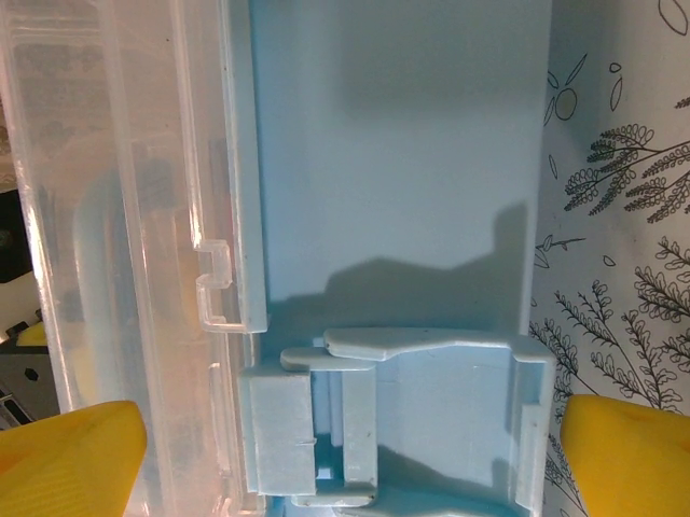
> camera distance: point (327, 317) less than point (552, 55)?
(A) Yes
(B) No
A
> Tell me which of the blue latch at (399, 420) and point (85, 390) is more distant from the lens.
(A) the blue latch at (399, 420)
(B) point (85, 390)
B
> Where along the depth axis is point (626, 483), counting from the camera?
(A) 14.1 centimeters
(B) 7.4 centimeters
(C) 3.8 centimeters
B
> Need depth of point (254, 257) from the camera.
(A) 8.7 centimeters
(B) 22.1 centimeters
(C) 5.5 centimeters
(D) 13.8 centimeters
A
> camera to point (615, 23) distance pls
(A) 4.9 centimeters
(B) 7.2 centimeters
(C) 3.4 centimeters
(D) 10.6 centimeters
D
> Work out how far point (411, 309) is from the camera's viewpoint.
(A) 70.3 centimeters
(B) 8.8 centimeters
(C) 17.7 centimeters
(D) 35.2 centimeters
B
